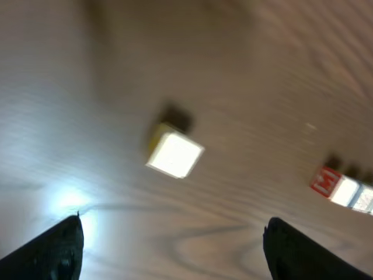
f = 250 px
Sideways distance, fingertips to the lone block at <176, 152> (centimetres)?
Right: 0.2 cm
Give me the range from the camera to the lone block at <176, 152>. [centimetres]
19.5 cm
